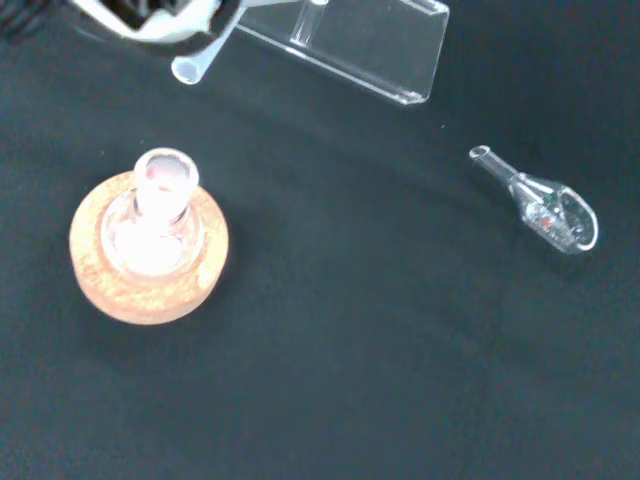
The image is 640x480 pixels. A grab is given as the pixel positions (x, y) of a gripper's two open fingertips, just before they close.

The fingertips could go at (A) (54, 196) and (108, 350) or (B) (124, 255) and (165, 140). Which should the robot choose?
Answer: B

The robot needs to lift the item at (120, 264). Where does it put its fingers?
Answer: [[60, 253], [226, 165]]

